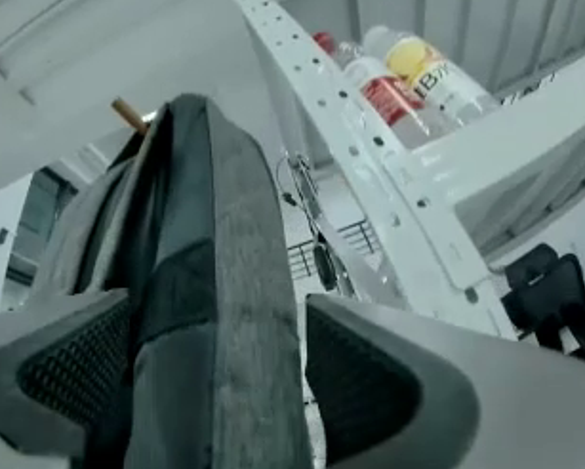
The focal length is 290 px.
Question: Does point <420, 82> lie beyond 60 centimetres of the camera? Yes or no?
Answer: No.

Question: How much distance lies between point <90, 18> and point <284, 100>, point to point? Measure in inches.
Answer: 45.7

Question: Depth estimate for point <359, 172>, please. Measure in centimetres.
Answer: 20.5

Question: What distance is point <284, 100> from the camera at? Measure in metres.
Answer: 0.602

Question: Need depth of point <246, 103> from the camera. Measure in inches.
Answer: 71.6

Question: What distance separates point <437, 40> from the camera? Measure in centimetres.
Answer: 57.8

